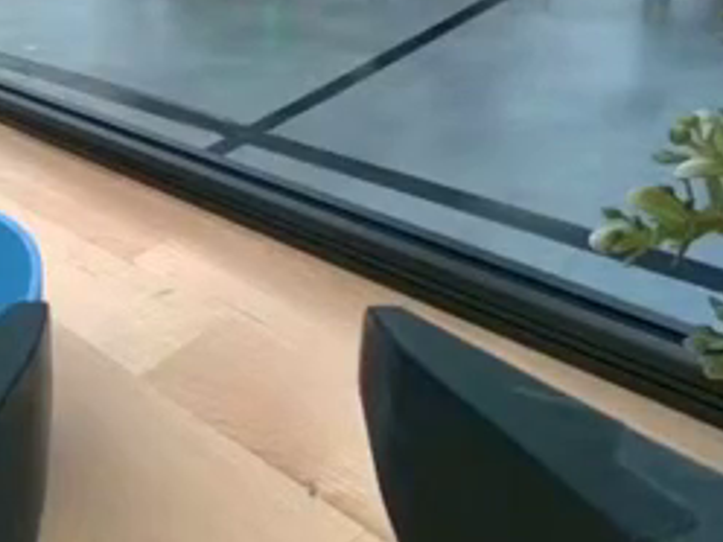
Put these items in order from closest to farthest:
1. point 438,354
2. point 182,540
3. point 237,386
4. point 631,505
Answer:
1. point 631,505
2. point 438,354
3. point 182,540
4. point 237,386

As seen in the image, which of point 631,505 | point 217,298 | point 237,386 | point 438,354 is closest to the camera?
point 631,505

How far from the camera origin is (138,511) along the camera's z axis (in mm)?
297

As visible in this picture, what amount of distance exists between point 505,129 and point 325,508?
2.241 m

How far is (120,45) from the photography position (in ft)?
10.880

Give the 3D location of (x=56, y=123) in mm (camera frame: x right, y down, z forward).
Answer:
(-178, -86, 528)

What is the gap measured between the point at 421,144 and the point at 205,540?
2.205 meters

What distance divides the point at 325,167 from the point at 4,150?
6.134 ft

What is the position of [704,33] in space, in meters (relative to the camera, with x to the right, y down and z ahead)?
(0.938, -0.676, 2.887)

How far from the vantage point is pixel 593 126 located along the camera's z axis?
8.027 feet

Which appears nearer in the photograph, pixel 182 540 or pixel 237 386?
pixel 182 540

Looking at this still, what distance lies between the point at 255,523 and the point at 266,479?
1.9cm

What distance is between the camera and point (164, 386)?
0.347 meters

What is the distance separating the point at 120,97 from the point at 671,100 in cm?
155.3

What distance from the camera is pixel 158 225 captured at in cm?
44.4

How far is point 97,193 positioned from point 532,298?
22.8cm

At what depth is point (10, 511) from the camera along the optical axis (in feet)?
0.257

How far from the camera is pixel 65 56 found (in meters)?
3.254

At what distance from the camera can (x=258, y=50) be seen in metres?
3.114

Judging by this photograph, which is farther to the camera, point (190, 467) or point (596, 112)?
point (596, 112)

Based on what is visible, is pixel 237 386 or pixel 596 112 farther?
pixel 596 112

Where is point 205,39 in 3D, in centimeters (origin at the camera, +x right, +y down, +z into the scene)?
(-54.5, -81.8, 325.1)

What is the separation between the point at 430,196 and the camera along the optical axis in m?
2.217
